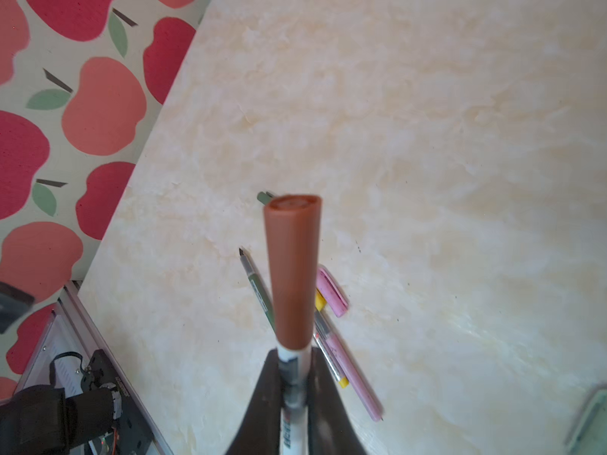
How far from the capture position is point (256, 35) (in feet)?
1.455

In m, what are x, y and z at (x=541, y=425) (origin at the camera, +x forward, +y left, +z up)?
(0.209, -0.182, -0.142)

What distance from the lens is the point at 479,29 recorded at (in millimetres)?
280

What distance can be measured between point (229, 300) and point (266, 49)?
39.2 centimetres

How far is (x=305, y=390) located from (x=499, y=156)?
0.280 m

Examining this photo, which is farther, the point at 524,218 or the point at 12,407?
the point at 12,407

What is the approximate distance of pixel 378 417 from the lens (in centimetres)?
25.3

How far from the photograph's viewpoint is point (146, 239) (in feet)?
1.535

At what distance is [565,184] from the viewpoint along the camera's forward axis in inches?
8.95

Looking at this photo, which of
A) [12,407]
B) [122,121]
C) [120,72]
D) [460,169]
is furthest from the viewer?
[122,121]

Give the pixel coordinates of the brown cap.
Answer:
(292, 272)

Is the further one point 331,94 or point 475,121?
point 331,94

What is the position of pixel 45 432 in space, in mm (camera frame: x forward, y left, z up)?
(308, 315, -233)

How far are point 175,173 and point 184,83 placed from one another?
0.642 ft

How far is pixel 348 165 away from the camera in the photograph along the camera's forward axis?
0.318 meters

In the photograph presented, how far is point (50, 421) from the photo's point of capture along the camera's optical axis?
0.316 meters

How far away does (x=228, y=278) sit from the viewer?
36.7 cm

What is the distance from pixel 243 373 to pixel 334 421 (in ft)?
1.007
